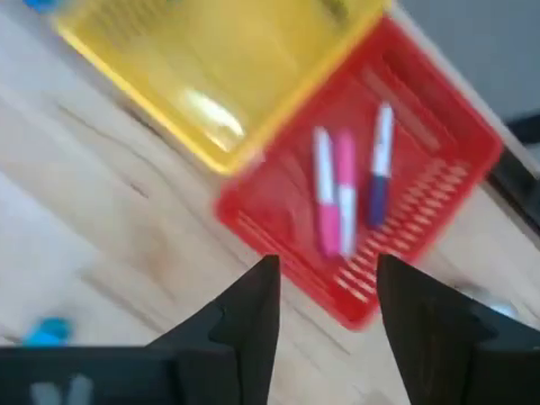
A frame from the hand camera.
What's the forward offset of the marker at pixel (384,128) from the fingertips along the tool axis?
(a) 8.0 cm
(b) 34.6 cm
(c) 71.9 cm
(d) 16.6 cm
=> (d) 16.6 cm
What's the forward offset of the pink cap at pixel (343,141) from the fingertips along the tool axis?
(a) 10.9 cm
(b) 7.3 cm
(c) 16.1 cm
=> (c) 16.1 cm
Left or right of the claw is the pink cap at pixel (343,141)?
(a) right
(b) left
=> (a) right
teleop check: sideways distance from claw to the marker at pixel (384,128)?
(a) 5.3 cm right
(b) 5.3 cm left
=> (a) 5.3 cm right
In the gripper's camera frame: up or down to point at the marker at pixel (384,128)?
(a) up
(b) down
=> (a) up
